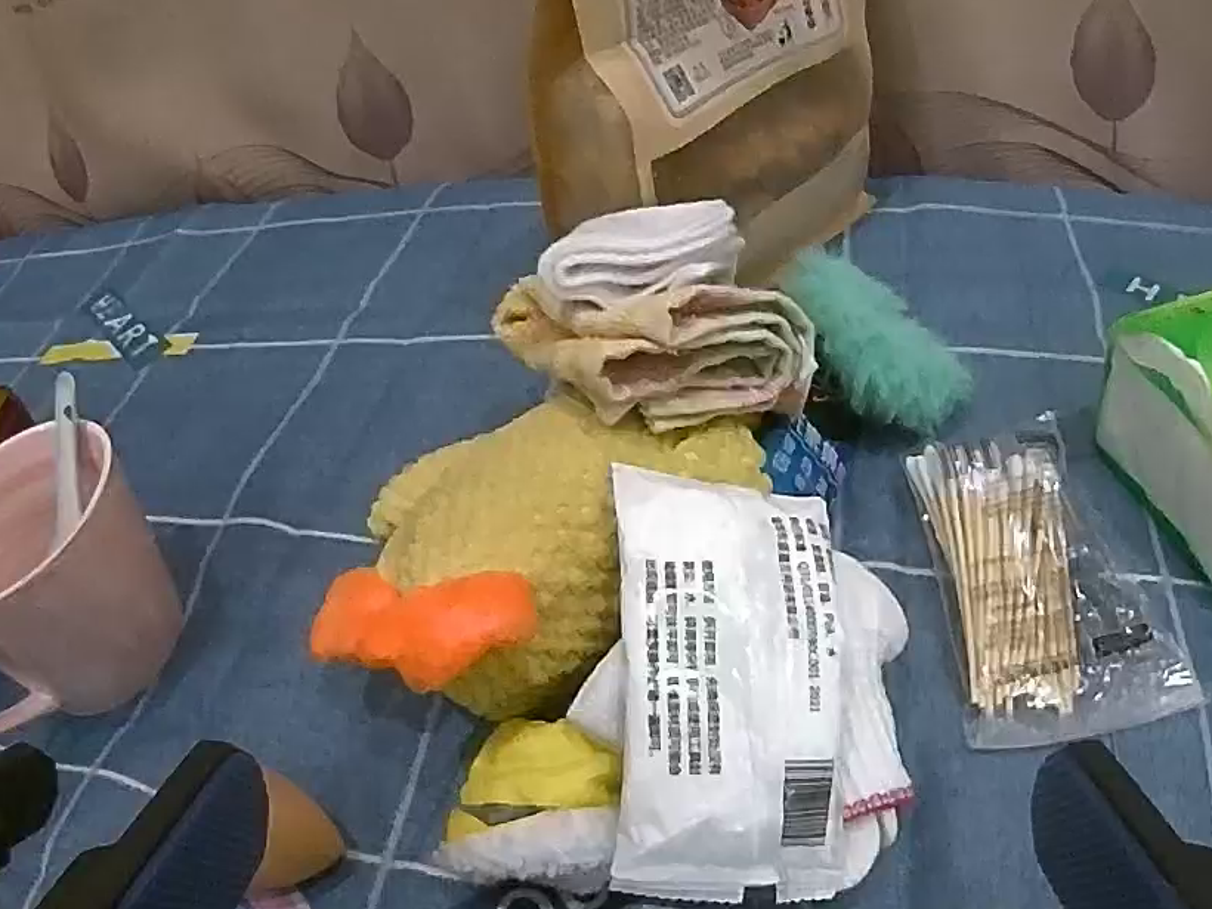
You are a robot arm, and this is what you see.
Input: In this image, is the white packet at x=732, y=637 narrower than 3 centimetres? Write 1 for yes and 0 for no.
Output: 0
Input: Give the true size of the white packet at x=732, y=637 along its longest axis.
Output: 10 centimetres.
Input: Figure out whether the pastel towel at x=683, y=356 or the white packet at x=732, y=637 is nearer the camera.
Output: The white packet.
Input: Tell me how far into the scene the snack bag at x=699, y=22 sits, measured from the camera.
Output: 34 centimetres.
